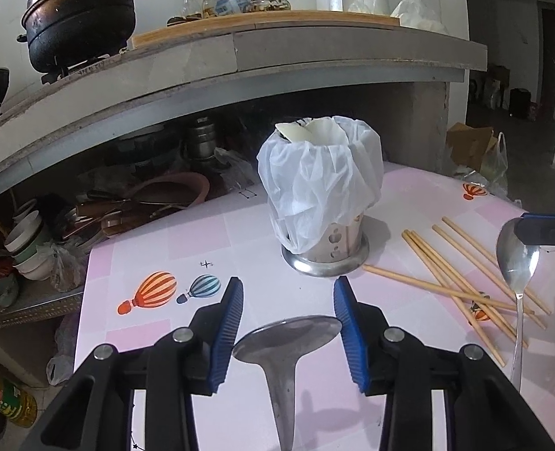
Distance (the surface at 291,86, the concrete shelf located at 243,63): 107 mm
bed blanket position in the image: not in this picture
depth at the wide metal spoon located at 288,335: 109 mm
